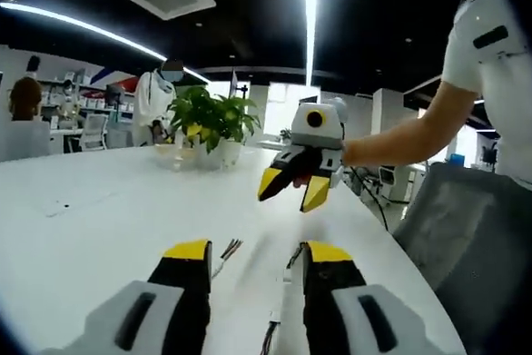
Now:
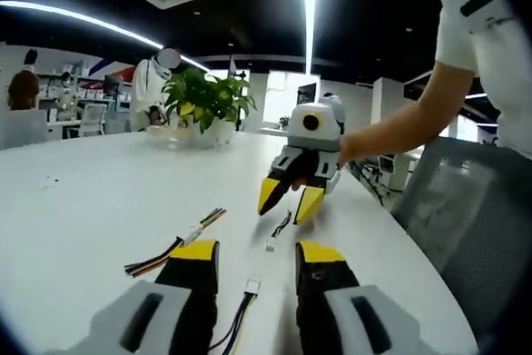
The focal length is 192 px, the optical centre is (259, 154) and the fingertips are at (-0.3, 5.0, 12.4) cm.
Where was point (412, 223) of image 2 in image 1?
[412, 246]
